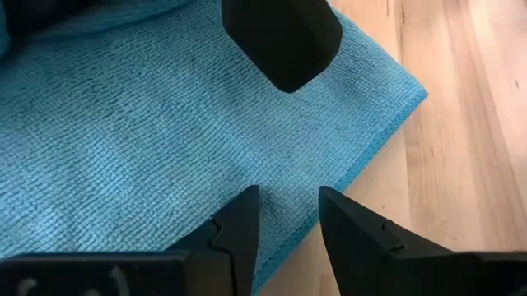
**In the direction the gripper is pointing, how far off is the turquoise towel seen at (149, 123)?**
Along the gripper's pointing direction, the turquoise towel seen at (149, 123) lies ahead of the fingertips by 1.1 centimetres.

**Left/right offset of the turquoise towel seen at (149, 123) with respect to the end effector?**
To line the gripper up with the turquoise towel seen at (149, 123), it needs to move 5.8 centimetres to the left.

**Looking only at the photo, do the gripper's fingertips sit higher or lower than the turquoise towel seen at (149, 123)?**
The gripper's fingertips are lower in the photo.

